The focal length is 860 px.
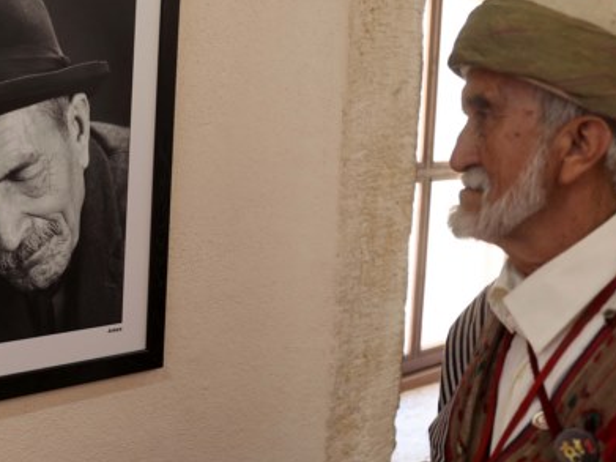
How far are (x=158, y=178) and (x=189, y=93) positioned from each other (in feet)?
0.68

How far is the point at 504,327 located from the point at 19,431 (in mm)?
910

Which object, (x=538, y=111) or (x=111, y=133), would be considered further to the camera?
(x=111, y=133)

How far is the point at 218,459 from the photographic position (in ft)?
6.59

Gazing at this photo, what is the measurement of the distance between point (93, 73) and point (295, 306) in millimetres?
830

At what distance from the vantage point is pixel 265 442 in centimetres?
212

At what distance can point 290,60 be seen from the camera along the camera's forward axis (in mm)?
1999

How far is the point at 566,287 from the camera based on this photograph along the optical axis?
1298 millimetres

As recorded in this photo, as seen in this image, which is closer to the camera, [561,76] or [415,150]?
[561,76]

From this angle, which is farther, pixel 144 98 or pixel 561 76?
pixel 144 98

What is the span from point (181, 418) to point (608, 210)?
102 centimetres

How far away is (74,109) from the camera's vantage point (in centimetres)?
155

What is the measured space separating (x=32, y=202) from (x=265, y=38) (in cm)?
70

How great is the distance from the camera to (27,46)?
57.7 inches

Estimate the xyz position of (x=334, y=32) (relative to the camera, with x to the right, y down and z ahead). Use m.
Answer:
(0.06, -0.49, 2.10)

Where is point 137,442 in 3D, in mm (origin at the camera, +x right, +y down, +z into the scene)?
(-364, 450, 1816)

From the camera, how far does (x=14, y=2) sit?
143 cm

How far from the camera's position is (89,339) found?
1.67 meters

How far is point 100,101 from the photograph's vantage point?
62.7 inches

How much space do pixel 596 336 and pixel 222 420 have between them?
1010 mm

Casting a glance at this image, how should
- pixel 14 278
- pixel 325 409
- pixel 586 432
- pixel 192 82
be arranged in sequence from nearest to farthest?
pixel 586 432
pixel 14 278
pixel 192 82
pixel 325 409

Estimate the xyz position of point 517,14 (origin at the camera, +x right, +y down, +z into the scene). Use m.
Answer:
(0.31, -0.32, 1.29)

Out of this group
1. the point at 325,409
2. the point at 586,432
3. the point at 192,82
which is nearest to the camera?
the point at 586,432
